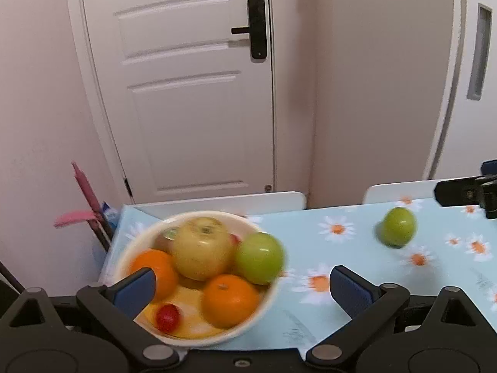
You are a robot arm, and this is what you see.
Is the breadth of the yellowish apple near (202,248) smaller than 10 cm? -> yep
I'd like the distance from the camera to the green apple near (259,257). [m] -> Its depth is about 0.277 m.
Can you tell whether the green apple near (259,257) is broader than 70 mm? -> nope
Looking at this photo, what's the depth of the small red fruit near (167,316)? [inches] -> The camera is 10.8 in from the small red fruit near (167,316).
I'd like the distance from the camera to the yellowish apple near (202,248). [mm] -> 287 mm.
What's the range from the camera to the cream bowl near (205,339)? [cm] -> 25.1 cm or so.
